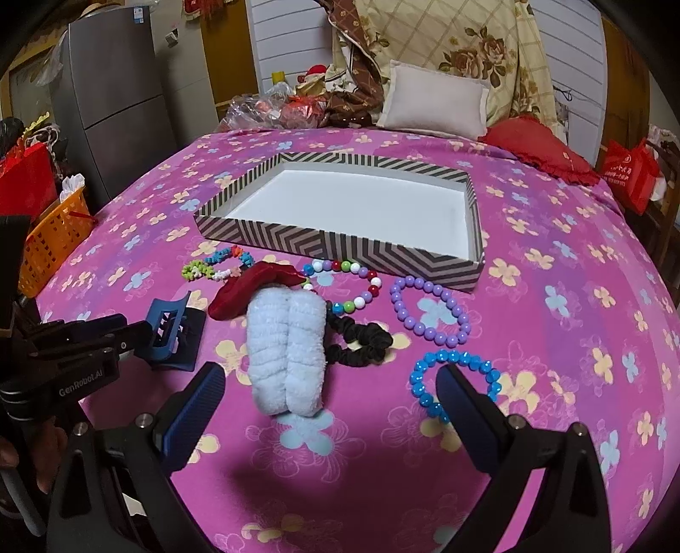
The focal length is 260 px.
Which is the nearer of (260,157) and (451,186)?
(451,186)

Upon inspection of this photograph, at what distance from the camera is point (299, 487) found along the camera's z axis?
0.406 ft

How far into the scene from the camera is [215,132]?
3.035 feet

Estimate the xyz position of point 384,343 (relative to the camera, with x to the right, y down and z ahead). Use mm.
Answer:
(37, 35, 165)

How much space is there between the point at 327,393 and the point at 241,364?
7.0 cm

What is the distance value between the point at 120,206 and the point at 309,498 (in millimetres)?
758

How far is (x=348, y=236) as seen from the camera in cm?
22.3

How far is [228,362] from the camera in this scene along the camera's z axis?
0.190m

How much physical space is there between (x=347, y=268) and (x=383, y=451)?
162 millimetres

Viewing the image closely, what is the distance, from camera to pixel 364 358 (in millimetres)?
174

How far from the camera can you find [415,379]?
0.531 feet

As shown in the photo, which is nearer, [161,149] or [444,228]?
[444,228]

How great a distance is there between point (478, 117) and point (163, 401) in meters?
1.111

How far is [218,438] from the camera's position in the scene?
5.78 inches

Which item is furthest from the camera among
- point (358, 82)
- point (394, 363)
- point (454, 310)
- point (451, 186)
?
point (358, 82)

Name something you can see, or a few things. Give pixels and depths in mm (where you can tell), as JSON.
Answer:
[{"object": "blue bead bracelet", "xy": [451, 355]}, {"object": "box", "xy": [340, 247], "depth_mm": 237}, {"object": "multicolour bead bracelet", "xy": [349, 285]}, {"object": "purple bead bracelet", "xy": [429, 311]}, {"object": "white fluffy scrunchie", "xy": [289, 353], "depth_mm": 144}, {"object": "black scrunchie", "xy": [361, 340], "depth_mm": 179}]

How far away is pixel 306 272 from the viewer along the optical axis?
0.245m

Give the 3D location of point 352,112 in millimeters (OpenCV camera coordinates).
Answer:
(88, -654, 790)
